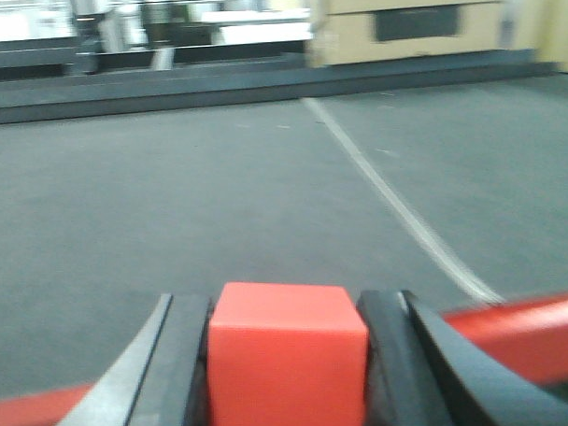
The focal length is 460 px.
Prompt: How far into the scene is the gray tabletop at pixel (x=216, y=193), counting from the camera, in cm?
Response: Approx. 75.3 centimetres.

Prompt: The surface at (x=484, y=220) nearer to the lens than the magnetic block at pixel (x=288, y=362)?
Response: Nope.

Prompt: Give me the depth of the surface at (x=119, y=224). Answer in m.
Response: Approx. 0.681 metres.

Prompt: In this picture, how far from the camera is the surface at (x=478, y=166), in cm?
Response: Approx. 79.8 centimetres.

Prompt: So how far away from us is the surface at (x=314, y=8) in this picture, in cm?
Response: Approx. 119.9 centimetres.

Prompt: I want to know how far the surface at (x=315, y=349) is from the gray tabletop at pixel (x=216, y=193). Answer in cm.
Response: Approx. 67.3 centimetres.

